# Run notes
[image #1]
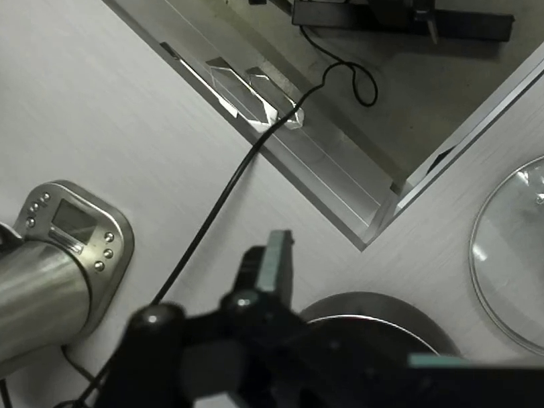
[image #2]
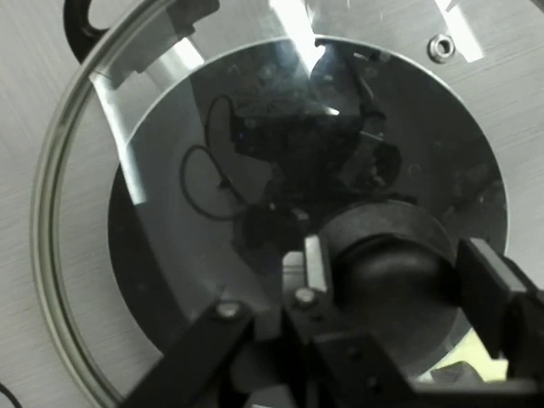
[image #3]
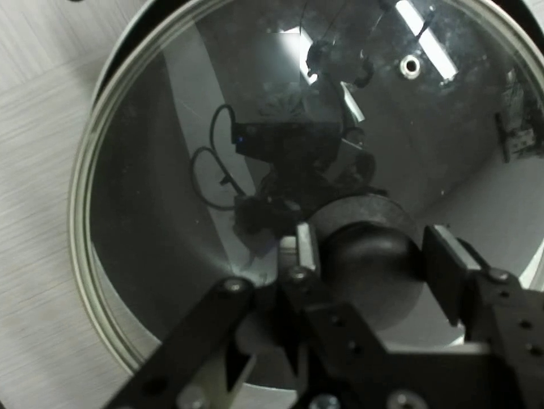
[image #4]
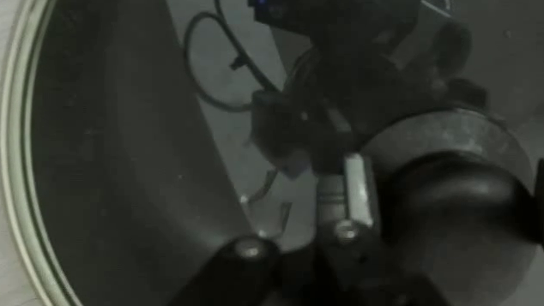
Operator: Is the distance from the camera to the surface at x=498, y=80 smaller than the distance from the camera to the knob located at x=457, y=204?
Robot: No
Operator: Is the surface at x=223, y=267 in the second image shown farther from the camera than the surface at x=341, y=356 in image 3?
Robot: Yes
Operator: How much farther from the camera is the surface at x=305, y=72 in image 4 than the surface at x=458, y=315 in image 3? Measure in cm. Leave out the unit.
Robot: 7
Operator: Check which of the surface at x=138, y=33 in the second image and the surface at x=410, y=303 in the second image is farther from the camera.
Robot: surface at x=138, y=33 in the second image
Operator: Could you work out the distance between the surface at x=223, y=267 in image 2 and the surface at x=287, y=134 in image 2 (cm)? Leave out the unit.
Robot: 6
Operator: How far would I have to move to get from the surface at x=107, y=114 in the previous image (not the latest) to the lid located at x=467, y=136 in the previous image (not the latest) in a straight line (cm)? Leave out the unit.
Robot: 18
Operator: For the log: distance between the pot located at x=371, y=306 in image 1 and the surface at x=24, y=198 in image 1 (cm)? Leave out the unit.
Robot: 57
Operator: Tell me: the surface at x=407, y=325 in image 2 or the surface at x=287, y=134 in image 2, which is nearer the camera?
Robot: surface at x=407, y=325 in image 2
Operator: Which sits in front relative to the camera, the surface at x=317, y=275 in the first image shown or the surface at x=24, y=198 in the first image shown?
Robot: surface at x=317, y=275 in the first image shown
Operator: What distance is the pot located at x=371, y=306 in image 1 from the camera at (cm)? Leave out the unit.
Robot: 54
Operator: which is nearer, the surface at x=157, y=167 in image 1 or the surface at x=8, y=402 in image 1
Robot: surface at x=157, y=167 in image 1
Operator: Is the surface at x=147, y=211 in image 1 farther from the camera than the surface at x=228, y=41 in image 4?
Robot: Yes
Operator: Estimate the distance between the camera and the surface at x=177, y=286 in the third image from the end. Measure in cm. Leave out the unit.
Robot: 21
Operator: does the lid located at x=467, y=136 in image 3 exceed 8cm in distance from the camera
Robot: Yes
